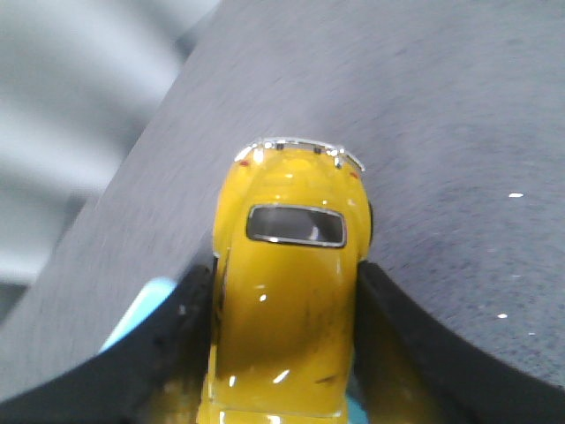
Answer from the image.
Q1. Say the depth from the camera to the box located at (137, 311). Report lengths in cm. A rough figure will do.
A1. Approximately 27 centimetres.

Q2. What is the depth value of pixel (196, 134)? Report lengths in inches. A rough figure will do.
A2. Approximately 16 inches.

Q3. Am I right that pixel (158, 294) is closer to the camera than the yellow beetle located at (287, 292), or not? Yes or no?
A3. no

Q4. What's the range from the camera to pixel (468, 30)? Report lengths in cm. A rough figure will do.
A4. I'd estimate 37 centimetres.

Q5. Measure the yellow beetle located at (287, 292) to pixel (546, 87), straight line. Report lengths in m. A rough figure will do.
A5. They're about 0.32 metres apart.

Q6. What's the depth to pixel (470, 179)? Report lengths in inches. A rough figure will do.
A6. The depth is 13 inches.

